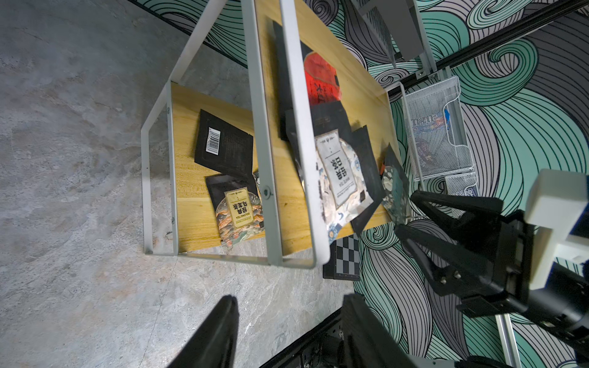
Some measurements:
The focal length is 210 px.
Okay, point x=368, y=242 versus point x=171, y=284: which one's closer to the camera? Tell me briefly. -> Point x=171, y=284, by the look of it.
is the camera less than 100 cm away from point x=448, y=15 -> Yes
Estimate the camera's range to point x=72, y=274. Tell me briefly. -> Maybe 27.9 cm.
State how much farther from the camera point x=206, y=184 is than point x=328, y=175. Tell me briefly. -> 12.7 cm more distance.
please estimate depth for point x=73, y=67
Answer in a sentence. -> Its depth is about 31.5 cm.
